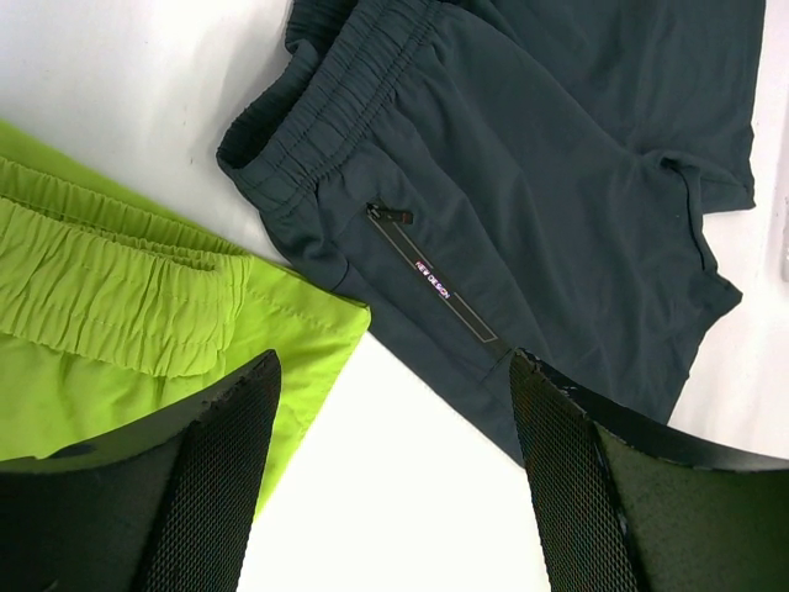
how far r the fingers from the dark fabric at (562,234)
(a) 45.8cm (b) 27.0cm

b

Quick one: fingertip distance to the green fabric at (130,307)?
(a) 15.7cm (b) 10.9cm

b

how far is the gathered elastic waistband at (102,284) off the gripper centerline, left or right?
(a) right 11.0cm (b) left 11.0cm

b

Along the tool's pointing axis, how far past the tip is the gathered elastic waistband at (102,284)?
(a) 2.1cm (b) 4.0cm

b

